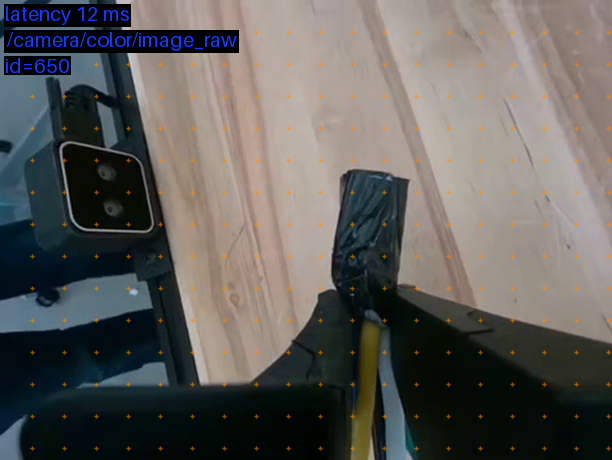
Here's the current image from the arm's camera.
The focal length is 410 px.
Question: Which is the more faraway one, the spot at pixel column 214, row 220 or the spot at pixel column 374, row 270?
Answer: The spot at pixel column 214, row 220 is deeper.

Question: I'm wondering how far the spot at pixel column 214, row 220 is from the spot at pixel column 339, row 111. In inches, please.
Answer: Estimated: 3.2 in.

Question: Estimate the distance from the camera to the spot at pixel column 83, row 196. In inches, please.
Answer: About 7.4 in.

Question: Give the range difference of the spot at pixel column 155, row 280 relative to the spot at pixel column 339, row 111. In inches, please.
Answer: By about 1.6 in.

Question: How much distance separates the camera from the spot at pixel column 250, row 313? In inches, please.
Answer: It's 7.8 in away.

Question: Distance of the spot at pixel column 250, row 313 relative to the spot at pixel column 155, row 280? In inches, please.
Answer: Around 2.4 in, point to point.

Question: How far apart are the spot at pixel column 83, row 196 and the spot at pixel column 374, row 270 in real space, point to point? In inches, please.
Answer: They're about 5.9 in apart.

